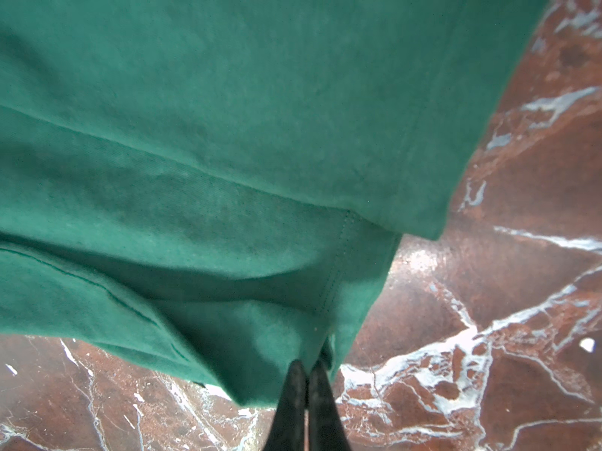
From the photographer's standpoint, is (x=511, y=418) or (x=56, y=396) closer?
(x=511, y=418)

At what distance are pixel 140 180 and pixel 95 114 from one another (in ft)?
0.096

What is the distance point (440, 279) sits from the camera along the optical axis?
11.8 cm

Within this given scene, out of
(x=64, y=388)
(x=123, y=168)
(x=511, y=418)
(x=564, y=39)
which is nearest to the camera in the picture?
(x=564, y=39)

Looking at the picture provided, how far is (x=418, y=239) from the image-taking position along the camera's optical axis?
0.113 m

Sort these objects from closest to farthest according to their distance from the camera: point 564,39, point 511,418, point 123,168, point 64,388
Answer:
1. point 564,39
2. point 123,168
3. point 511,418
4. point 64,388

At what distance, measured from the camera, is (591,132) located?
8.9 cm

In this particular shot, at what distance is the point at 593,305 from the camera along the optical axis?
11.0cm

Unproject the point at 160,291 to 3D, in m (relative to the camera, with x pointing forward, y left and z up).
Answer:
(0.132, 0.073, -0.032)

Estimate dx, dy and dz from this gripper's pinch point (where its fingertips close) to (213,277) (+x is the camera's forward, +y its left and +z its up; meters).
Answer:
(0.032, 0.043, 0.027)

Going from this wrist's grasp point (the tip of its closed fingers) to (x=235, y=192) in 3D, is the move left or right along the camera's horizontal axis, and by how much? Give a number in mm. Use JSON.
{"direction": "left", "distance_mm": 29}

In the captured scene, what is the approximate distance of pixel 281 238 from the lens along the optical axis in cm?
11.6

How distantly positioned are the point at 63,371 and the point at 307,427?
23.0cm

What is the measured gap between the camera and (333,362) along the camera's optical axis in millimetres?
134

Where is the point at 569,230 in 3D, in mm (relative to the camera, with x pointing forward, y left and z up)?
(101, -108, -2)

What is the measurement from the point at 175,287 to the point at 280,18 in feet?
0.395

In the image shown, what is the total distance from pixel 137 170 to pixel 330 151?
8.6cm

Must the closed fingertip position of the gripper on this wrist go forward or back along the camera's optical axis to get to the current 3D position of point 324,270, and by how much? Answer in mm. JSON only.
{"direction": "forward", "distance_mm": 25}

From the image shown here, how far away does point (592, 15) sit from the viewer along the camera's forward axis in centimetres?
7.9

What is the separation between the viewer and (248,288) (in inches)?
4.99

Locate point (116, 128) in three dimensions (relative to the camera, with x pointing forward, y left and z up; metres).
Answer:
(0.108, 0.077, 0.038)

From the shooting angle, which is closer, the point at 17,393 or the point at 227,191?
the point at 227,191

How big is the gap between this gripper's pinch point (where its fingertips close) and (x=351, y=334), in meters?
0.045

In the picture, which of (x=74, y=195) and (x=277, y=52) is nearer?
(x=277, y=52)

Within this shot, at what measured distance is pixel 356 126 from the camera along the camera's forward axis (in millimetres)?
98

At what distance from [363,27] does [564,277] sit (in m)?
0.126

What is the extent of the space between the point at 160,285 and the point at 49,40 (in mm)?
105
